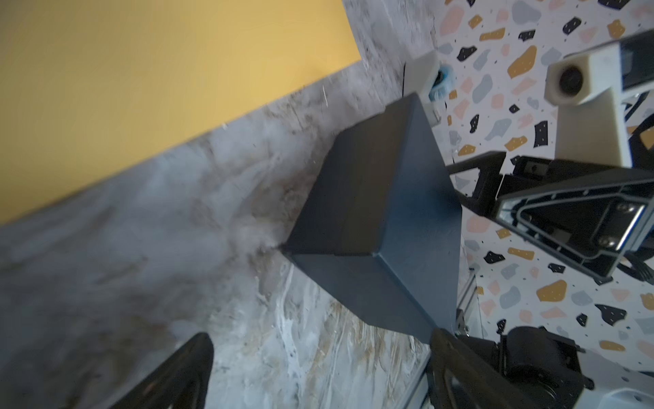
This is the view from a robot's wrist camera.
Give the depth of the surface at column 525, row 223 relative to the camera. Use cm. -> About 14.7 centimeters.
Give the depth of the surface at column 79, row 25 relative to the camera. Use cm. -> About 9.2 centimeters.
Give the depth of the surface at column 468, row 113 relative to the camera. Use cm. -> About 59.5 centimeters.
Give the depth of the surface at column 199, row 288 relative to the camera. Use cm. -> About 11.5 centimeters.
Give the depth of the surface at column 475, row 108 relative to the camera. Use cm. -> About 58.5 centimeters.
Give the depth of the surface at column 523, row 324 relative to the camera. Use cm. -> About 58.0 centimeters.
